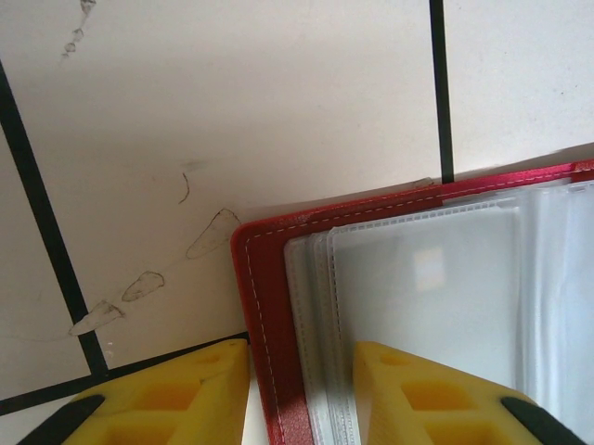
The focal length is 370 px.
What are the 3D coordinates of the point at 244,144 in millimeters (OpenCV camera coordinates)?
(-12, -19, 86)

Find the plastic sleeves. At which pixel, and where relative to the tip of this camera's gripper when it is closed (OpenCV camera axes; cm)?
[435, 288], offset (3.7, -1.7, 0.7)

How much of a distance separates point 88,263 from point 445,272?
0.296 ft

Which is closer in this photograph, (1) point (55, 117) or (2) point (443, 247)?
(1) point (55, 117)

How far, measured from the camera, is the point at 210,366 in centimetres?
7.5

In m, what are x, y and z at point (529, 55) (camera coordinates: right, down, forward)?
(0.065, -0.047, 0.100)

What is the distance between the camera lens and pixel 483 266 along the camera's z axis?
103 mm

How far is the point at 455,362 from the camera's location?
0.11m

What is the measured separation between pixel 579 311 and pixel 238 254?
0.11 meters

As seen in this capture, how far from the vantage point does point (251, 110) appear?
8.5cm

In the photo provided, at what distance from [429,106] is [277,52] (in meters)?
0.04

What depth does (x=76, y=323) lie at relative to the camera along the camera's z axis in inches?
3.36

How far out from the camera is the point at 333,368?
97mm

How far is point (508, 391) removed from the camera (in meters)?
0.07

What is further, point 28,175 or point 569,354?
point 569,354

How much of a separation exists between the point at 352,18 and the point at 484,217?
2.45 inches

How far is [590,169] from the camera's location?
10.9 centimetres

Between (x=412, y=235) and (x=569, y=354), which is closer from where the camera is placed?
(x=412, y=235)
